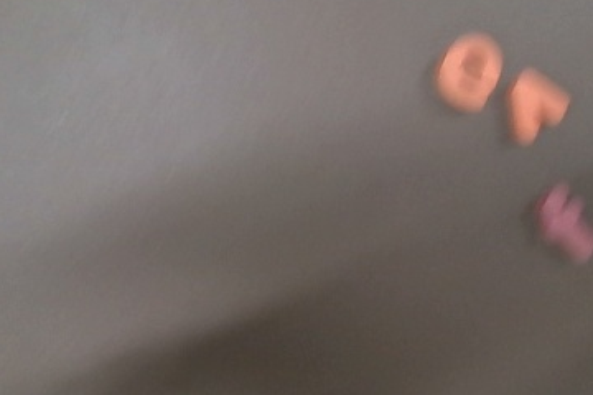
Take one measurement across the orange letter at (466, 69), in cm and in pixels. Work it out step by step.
Actual span ≈ 2.4 cm
Opposite edges: (445, 57), (494, 85)
Span in pixels = √((494 - 445)² + (85 - 57)²) = 56 px
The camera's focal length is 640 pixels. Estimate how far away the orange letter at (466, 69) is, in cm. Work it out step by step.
Depth = focal length · actual span / span in pixels = 640 · 2.4 / 56 = 27.4 cm
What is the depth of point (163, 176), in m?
0.258
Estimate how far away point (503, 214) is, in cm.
27.5
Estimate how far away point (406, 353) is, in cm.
27.7
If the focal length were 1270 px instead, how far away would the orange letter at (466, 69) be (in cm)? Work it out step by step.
Depth = focal length · actual span / span in pixels = 1270 · 2.4 / 56 = 54.4 cm
